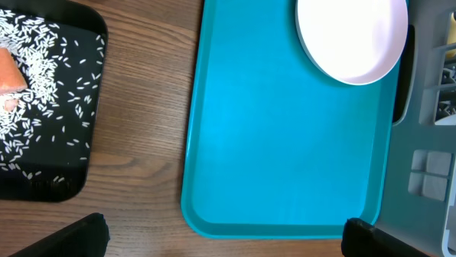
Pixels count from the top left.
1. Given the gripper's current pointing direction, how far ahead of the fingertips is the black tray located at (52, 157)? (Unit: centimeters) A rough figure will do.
15 cm.
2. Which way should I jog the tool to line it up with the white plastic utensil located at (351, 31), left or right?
Right.
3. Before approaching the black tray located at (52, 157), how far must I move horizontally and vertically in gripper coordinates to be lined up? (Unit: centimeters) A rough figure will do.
Left by 18 cm and down by 6 cm.
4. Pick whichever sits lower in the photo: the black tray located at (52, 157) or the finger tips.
The finger tips.
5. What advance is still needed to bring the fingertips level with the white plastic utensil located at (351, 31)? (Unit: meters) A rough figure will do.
0.32 m.
